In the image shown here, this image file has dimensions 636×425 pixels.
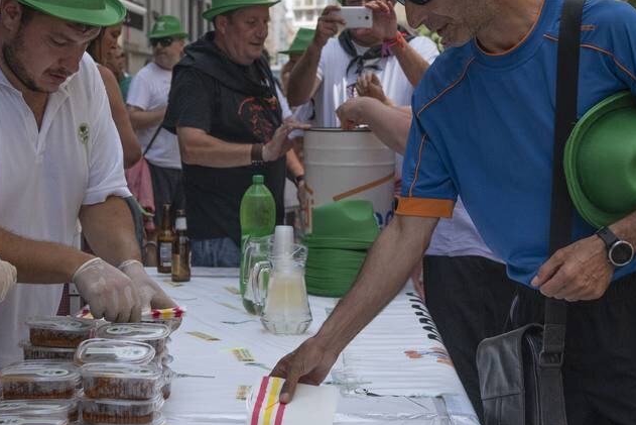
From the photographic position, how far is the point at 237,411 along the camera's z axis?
2453mm

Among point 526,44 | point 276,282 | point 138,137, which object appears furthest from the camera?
point 138,137

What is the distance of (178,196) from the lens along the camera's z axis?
26.1ft

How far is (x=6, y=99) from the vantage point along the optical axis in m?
3.09

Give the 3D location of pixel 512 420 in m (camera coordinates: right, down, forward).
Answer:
(0.48, 0.51, 2.77)

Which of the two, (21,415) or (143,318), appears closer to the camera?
(21,415)

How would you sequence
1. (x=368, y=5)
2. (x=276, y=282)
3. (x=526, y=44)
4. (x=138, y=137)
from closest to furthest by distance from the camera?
(x=526, y=44)
(x=276, y=282)
(x=368, y=5)
(x=138, y=137)

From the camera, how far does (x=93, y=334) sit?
7.92 ft

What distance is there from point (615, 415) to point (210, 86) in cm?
263

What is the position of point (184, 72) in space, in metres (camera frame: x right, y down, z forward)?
(-0.58, -0.62, 4.84)

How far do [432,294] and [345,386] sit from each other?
1.40 m

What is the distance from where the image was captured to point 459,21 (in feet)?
8.72

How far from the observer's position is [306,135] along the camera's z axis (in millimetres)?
4239

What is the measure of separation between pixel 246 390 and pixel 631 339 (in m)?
0.94

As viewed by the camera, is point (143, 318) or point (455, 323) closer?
point (143, 318)

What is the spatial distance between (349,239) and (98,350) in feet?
5.11

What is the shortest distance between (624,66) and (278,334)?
4.22 ft

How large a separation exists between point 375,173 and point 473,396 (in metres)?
1.01

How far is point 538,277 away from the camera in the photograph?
2489mm

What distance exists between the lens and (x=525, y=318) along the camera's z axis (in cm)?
289

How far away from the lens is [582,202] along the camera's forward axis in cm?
256

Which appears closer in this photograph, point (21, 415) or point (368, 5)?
point (21, 415)

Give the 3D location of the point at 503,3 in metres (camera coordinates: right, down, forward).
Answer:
(0.45, -0.50, 2.66)
